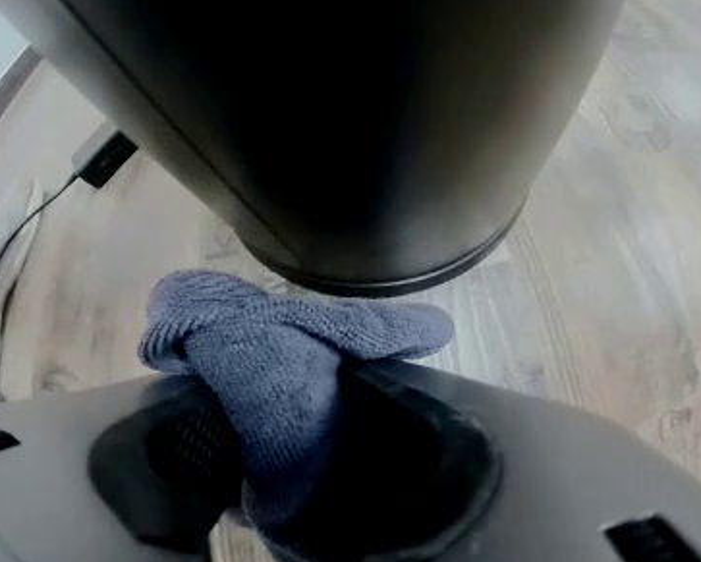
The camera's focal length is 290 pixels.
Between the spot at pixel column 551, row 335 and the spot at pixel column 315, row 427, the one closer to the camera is the spot at pixel column 315, row 427.
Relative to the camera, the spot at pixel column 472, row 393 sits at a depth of 8.2 centimetres.
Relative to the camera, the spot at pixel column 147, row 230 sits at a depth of 20.9 centimetres.
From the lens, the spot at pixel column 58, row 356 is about 19.1 centimetres away.
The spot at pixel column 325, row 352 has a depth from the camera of 9.7 centimetres.
